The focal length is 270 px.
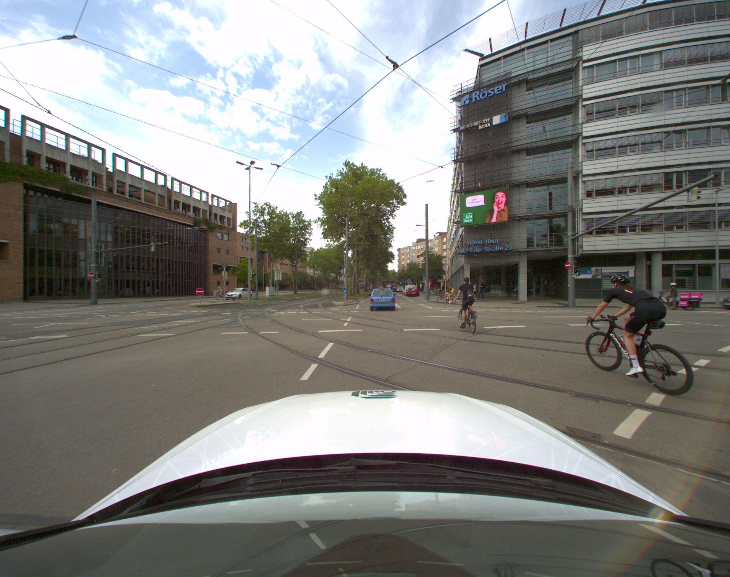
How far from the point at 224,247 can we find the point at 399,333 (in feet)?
190

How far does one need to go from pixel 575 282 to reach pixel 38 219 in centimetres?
5701

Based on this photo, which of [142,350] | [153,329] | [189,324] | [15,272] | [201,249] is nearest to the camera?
[142,350]

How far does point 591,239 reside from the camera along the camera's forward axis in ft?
76.7

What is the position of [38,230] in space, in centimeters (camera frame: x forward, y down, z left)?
(3050, -626, 3702)

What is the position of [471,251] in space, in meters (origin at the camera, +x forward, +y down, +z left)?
(27.41, -3.54, -10.14)

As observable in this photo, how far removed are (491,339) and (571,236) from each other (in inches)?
770

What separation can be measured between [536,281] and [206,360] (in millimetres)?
33653

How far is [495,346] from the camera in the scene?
6988 mm

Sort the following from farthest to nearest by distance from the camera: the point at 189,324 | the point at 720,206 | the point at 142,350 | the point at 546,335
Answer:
the point at 720,206 > the point at 189,324 > the point at 546,335 > the point at 142,350

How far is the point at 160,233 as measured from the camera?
1600 inches

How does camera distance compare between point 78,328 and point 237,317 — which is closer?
point 78,328

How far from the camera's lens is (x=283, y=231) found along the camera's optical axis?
3882 centimetres

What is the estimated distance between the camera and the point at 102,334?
31.2 ft

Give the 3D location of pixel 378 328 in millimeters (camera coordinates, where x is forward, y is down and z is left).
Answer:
(10224, 1540, -326)

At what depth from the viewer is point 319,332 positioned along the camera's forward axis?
9.63m

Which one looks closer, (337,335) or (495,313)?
(337,335)

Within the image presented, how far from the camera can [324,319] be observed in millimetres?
13202

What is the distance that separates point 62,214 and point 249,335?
40.2 metres

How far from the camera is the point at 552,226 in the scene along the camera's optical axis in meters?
27.4

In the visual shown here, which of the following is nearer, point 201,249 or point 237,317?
point 237,317

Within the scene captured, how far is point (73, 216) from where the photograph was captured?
107 feet

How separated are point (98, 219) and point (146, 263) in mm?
7238
